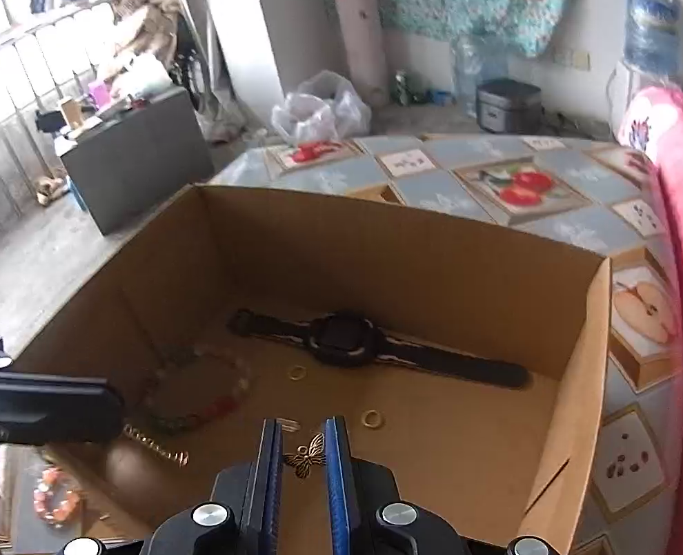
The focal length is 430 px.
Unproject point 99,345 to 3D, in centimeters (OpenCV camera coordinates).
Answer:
(-17.6, 4.6, 27.1)

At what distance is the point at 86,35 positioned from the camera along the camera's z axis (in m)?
2.06

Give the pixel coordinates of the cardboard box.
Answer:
(586, 402)

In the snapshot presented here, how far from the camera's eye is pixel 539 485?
0.20 meters

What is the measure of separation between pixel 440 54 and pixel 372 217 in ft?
6.58

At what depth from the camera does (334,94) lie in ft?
6.10

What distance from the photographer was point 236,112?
77.17 inches

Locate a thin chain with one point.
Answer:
(154, 446)

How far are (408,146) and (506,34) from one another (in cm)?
161.6

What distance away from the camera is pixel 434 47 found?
1.87m

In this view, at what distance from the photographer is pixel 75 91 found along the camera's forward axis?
7.054 ft

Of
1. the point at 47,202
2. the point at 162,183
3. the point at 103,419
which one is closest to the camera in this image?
the point at 103,419

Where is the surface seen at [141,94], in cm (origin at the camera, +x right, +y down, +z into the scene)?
(-79.2, -77.7, 148.9)

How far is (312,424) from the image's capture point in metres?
0.27

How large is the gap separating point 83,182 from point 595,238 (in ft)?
5.35

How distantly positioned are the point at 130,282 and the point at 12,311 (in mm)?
1533

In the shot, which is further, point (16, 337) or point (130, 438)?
point (16, 337)

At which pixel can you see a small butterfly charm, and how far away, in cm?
(308, 455), 24.7 cm

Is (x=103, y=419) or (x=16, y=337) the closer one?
(x=103, y=419)

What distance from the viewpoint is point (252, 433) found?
272mm
